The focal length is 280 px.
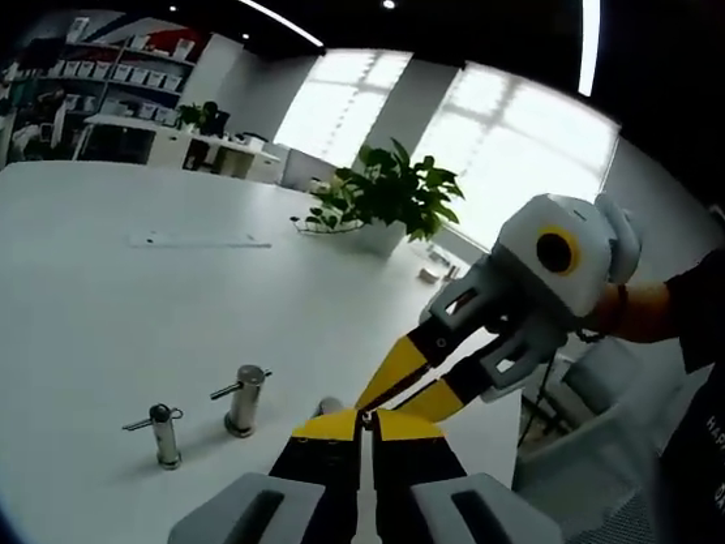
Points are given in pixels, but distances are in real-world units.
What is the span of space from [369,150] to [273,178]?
2823 millimetres

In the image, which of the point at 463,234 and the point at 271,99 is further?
the point at 271,99

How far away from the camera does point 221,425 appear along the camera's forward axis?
0.171m

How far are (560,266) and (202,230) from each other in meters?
0.541

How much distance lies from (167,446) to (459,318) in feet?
0.636

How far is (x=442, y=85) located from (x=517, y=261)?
317.2 centimetres

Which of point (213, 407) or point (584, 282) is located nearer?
point (584, 282)

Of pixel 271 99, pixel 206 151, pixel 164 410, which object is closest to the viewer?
pixel 164 410

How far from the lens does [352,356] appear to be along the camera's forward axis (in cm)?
34.2

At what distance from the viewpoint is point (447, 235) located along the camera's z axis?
8.209ft

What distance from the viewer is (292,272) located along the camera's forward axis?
48.5cm

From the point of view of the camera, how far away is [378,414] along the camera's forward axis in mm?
104

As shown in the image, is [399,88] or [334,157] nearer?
[399,88]

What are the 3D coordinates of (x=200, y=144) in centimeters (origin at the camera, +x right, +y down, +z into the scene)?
(-215.1, -174.4, 294.2)

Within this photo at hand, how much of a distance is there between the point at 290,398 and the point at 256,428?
0.052 m

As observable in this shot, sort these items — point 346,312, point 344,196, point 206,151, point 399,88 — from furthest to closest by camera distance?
point 206,151, point 399,88, point 344,196, point 346,312

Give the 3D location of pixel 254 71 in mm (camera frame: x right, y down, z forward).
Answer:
(-2202, -4218, 4295)

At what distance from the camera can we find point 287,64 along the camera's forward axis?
156.97 inches

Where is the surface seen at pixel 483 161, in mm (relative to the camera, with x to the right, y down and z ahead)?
(1140, -1067, 2302)

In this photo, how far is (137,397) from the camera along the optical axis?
146 millimetres

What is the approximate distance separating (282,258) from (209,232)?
155mm

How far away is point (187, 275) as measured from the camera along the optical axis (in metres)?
0.320

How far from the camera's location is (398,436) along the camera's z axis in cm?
8.3
